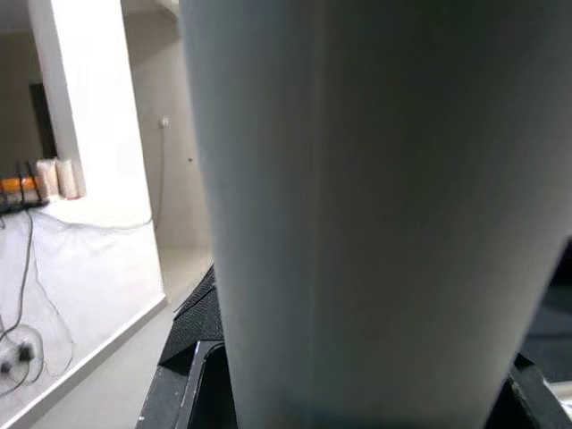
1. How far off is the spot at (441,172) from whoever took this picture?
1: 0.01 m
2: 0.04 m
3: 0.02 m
2
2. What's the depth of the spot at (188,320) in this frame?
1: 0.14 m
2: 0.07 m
2
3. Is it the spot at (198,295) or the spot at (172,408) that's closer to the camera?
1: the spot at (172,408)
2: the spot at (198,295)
1
